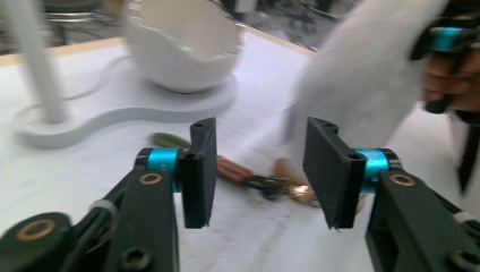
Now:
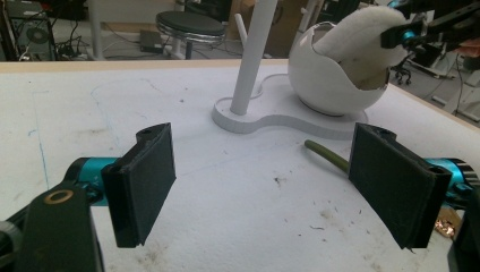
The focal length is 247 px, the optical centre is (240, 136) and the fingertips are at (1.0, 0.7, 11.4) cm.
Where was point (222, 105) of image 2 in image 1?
[30, 117]
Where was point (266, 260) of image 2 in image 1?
out of view
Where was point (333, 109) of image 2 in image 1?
[190, 86]
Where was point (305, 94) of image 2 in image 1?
[152, 76]
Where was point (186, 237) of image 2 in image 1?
out of view
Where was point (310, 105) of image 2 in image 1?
[167, 87]
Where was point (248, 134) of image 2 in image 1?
[75, 145]
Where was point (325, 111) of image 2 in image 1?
[184, 90]
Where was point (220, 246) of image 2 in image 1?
out of view
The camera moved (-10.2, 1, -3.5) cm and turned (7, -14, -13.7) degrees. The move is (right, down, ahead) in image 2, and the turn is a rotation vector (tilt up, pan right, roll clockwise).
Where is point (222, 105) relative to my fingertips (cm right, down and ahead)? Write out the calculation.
Match in image 1: (30, 117)
Lens distortion: small
Corrected for the turn = (30, 117) rotated by (-7, 14, 13.7) degrees = (124, 113)
Disparity in x = 124 - 222 = -98 px
Pixels from centre = 124 - 240 = -116 px
Depth = (focal length * move right - pixels from centre * move ahead) / disparity = (247 * (-10.2) - (-116) * (-3.5)) / (-98) = (-2519.4 - 406) / (-98) = -2925.4 / (-98) = 29.9 cm
Right of the camera = (x - centre x) * depth / focal length = (222 - 240) * 29.9 / 247 = -2.2 cm
Down from the camera = (y - centre y) * depth / focal length = (105 - 136) * 29.9 / 247 = -3.8 cm
From the fingertips = (right, down, depth) - fingertips = (-2.2, -3.8, 29.9) - (1.0, 0.7, 11.4) = (-3.2, -4.5, 18.5) cm
Between the fingers? no
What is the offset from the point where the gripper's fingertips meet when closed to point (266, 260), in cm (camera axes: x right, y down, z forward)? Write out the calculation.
Match in image 1: out of view, so can't triangulate
Estimated depth ~ 16.8 cm
Right of the camera = (x - centre x) * depth / focal length = (266 - 240) * 16.8 / 247 = 1.8 cm
Down from the camera = (y - centre y) * depth / focal length = (260 - 136) * 16.8 / 247 = 8.4 cm
From the fingertips = (right, down, depth) - fingertips = (1.8, 8.4, 16.8) - (1.0, 0.7, 11.4) = (0.8, 7.7, 5.4) cm
Between the fingers? no
